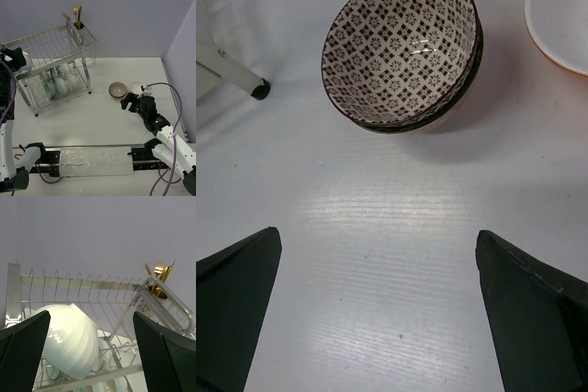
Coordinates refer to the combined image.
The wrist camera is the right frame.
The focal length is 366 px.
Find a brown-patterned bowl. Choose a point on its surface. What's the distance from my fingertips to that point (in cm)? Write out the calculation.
Where the fingertips would meet: at (375, 238), depth: about 14.9 cm
Brown-patterned bowl: at (400, 50), depth: about 29.9 cm
Ahead = object depth - fingertip depth = 29.9 - 14.9 = 15.0 cm
Right of the fingertips: about 1.5 cm
Down from the fingertips: about -13.6 cm
Distance = sqrt(ahead^2 + right^2 + down^2) = sqrt(15.0^2 + 1.5^2 + (-13.6)^2) = 20.3 cm
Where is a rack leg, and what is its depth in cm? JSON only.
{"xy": [231, 67], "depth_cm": 34.9}
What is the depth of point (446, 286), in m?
0.276
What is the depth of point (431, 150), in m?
0.302
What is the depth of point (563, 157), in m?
0.261
